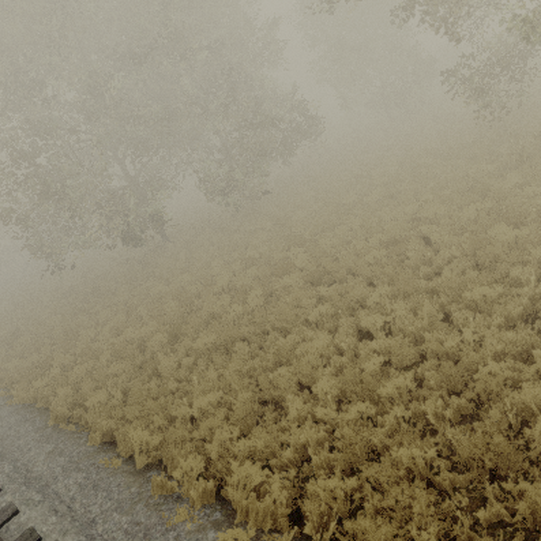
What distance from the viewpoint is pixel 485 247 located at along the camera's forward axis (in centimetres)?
1002

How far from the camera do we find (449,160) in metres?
17.1

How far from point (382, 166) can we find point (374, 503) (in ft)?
60.3

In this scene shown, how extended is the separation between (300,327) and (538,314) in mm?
4720

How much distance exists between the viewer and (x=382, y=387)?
6686 millimetres

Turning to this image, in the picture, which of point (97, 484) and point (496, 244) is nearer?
point (97, 484)

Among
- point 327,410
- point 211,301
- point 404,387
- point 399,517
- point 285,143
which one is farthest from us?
point 285,143

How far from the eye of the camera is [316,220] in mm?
16705

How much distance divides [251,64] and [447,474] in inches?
1090

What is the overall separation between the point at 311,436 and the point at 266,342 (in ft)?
11.9

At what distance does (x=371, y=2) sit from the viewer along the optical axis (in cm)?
3051

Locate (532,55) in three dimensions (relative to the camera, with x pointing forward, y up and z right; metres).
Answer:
(17.44, 8.38, 10.27)

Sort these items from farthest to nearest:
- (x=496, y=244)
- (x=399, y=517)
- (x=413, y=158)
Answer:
1. (x=413, y=158)
2. (x=496, y=244)
3. (x=399, y=517)

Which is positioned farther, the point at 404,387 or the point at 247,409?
the point at 247,409

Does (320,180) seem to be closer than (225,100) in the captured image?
No

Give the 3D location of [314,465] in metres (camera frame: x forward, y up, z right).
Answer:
(6.19, -2.84, 0.64)

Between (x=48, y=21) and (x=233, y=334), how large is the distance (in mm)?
15813

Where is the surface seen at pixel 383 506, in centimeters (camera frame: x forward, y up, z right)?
(494, -274, 132)

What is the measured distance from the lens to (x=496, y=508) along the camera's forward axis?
468 centimetres

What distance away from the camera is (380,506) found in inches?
194

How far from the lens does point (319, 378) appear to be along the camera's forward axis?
806 centimetres

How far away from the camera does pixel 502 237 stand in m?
9.46
